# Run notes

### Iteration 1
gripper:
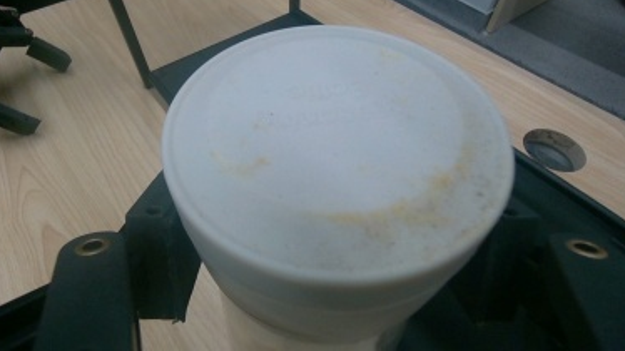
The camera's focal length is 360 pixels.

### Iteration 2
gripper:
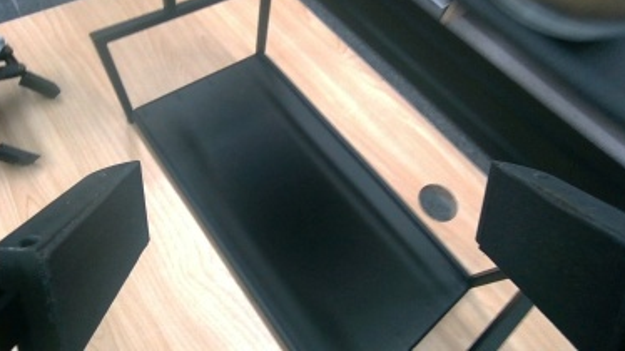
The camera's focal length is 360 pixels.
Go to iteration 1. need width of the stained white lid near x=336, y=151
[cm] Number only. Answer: 6.2
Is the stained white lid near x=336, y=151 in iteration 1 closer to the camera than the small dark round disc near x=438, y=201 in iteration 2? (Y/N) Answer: Y
